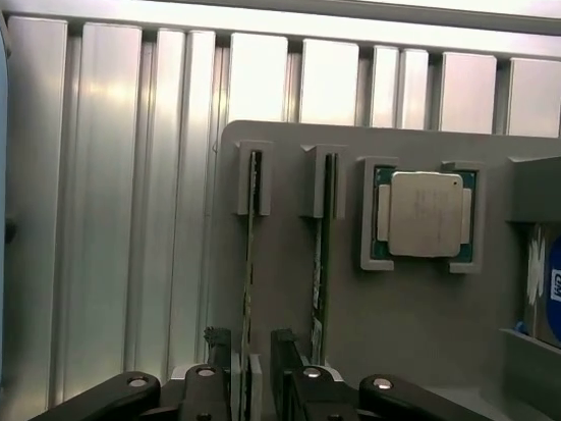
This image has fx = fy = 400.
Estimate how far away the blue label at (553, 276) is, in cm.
20.2
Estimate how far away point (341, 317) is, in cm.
21.5
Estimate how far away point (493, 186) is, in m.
0.219
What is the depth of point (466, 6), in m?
0.224
